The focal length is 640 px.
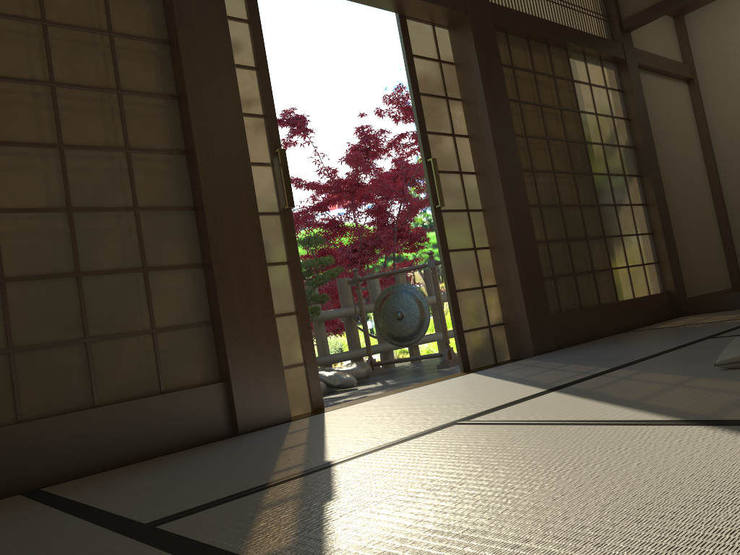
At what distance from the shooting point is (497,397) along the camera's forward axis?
2381mm

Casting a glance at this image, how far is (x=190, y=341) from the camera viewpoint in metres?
2.65

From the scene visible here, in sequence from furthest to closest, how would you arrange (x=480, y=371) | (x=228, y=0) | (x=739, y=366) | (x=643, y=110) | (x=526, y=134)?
(x=643, y=110)
(x=526, y=134)
(x=480, y=371)
(x=228, y=0)
(x=739, y=366)

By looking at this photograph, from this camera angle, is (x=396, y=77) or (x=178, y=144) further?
(x=396, y=77)

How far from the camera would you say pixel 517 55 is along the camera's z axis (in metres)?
4.57

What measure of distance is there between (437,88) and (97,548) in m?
3.49

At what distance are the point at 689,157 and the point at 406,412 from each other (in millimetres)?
4994

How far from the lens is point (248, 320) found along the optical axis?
2.74 m

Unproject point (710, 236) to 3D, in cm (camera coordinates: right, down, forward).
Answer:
(325, -39, 611)

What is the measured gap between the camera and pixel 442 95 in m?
4.13

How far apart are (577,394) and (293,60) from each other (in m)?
9.73

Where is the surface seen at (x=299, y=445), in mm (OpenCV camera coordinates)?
(-228, 544, 2074)

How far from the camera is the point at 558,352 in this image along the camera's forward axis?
12.8 ft

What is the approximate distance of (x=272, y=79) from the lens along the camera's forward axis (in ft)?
34.7

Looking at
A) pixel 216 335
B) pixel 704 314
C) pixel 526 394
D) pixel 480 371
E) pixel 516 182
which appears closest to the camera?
pixel 526 394

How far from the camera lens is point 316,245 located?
5423mm

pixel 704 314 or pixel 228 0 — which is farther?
pixel 704 314

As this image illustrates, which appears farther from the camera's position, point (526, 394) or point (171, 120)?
point (171, 120)

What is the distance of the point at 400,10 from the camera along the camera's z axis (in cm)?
393

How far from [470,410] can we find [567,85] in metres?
3.56

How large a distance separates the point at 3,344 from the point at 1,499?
52 cm

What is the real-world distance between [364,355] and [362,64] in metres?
6.43

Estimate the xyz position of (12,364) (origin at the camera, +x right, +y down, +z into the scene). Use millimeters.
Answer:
(-1239, 302, 2222)
